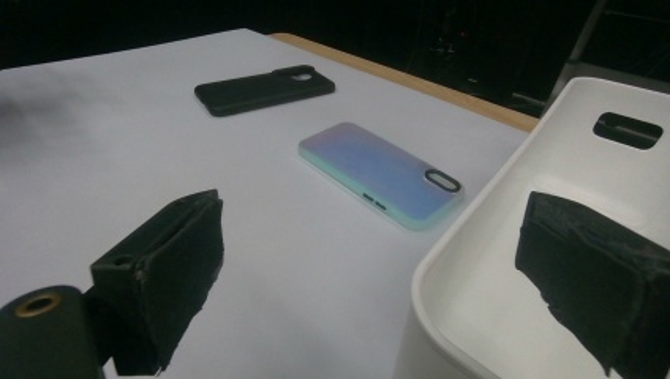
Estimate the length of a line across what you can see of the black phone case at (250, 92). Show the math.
True size ~ 16.0 cm
Endpoints: (203, 102), (325, 78)
Apparent size = sqrt((325 - 203)**2 + (102 - 78)**2) = 124 px
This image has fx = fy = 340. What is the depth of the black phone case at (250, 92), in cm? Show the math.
Depth = focal length * true size / apparent size = 340 * 16.0 / 124 = 43.9 cm
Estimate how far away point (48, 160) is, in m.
0.301
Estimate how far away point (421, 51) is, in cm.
156.2
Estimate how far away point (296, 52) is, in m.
0.565
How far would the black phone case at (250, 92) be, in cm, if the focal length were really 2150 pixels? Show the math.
Depth = focal length * true size / apparent size = 2150 * 16.0 / 124 = 277.4 cm
